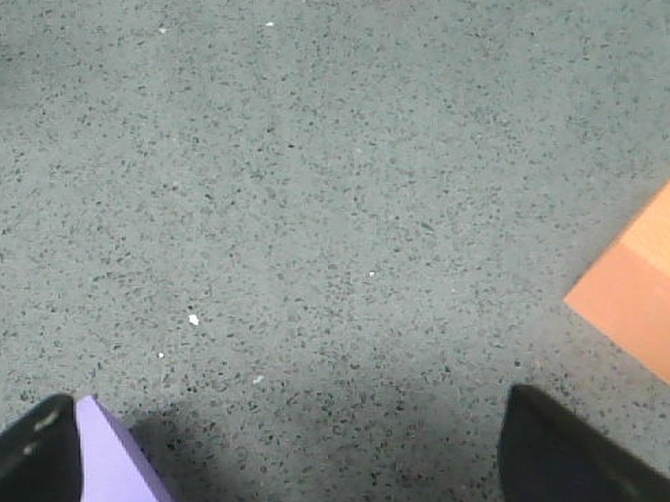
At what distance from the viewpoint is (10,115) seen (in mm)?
339

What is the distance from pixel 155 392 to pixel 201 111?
0.15 metres

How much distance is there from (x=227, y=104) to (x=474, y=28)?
0.14 meters

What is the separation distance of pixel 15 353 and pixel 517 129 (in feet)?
0.86

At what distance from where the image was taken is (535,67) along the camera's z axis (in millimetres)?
375

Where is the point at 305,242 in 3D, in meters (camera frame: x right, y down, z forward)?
(-0.014, -0.004, 0.320)

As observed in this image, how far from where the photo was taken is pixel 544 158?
0.35 m

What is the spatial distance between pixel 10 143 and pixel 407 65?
0.21 meters

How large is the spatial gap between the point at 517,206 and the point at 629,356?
83mm

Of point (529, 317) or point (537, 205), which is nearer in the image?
point (529, 317)

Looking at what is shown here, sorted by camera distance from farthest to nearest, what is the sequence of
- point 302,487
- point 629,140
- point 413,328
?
point 629,140
point 413,328
point 302,487

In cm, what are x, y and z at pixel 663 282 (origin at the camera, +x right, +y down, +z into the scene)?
(12.0, 1.2, 26.1)

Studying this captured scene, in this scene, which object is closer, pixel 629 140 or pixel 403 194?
pixel 403 194

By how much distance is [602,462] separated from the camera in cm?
8.2

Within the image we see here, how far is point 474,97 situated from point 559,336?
0.13 meters

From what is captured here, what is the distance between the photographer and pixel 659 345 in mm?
288

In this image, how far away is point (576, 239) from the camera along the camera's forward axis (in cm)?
33.1

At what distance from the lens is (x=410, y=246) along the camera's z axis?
0.32m

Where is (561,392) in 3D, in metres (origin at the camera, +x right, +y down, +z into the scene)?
(0.096, 0.060, 0.299)

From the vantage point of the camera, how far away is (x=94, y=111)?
1.127ft

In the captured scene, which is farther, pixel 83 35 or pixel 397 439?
pixel 83 35

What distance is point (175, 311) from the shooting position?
301 mm

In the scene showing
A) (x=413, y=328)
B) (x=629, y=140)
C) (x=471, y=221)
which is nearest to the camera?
(x=413, y=328)
